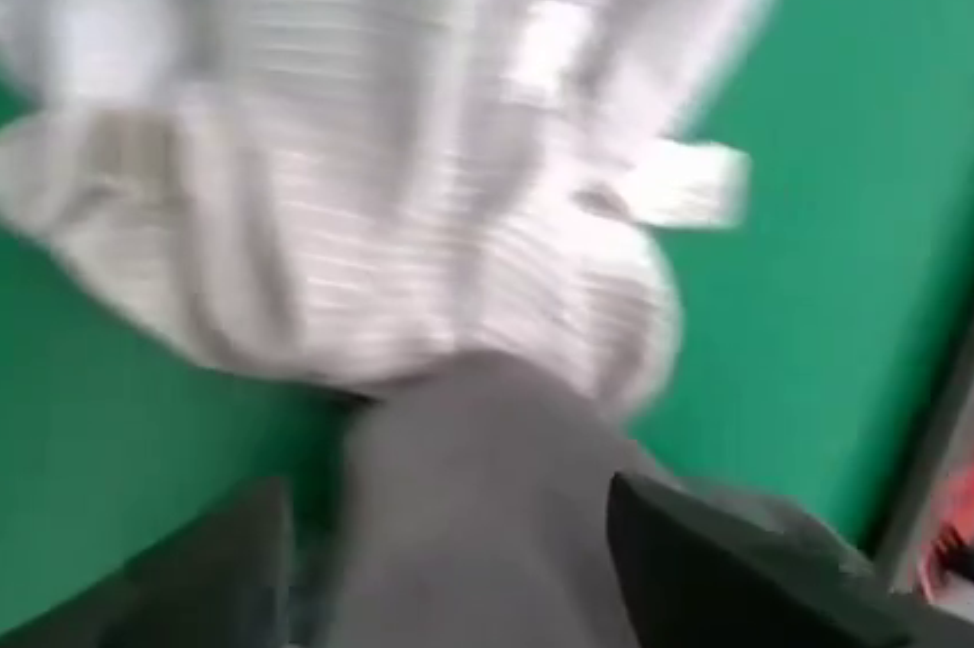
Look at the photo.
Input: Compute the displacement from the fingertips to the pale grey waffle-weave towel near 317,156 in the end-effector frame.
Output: left 35 mm / up 39 mm / forward 163 mm
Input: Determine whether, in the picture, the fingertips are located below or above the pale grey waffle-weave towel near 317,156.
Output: below
